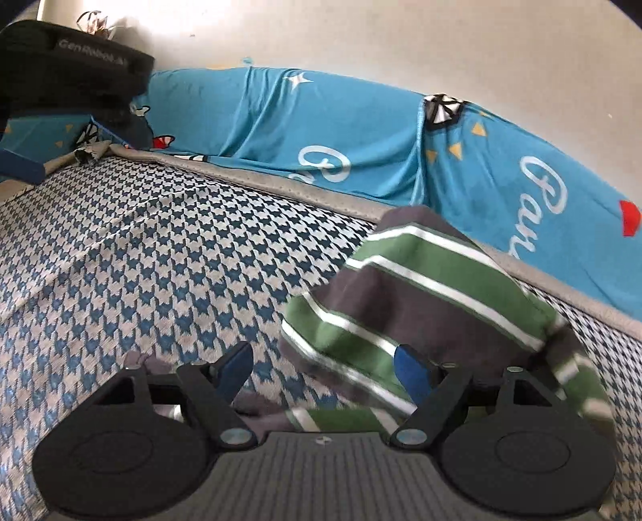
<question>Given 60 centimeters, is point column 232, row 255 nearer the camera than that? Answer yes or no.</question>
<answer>Yes</answer>
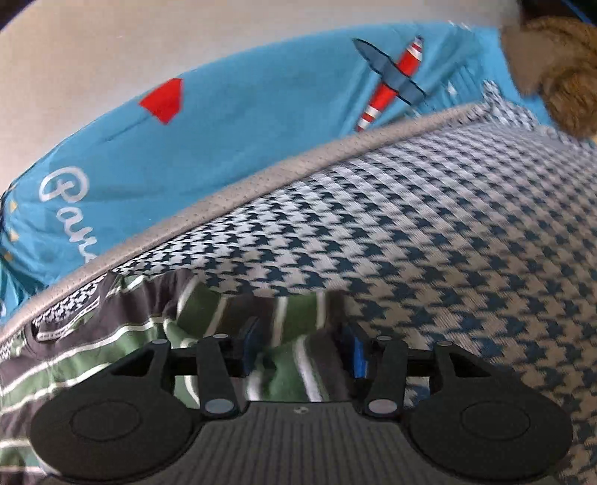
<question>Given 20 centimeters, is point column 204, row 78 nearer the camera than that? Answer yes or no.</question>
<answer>No</answer>
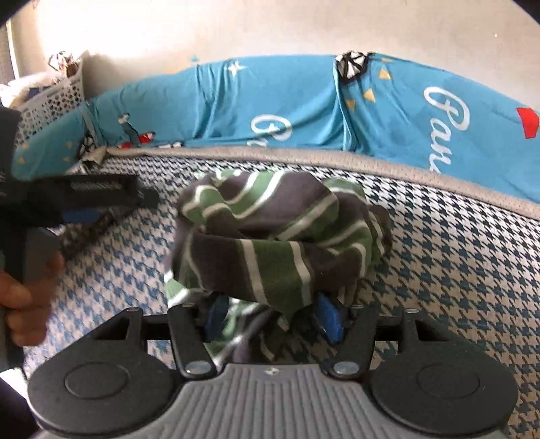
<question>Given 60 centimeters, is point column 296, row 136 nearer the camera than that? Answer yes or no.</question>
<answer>Yes</answer>
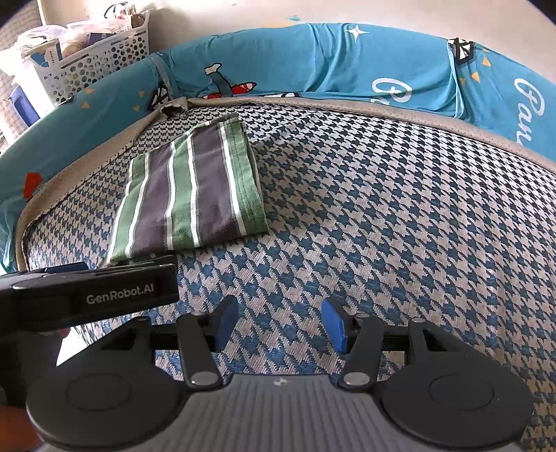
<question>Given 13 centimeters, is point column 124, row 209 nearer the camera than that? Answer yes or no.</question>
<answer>No</answer>
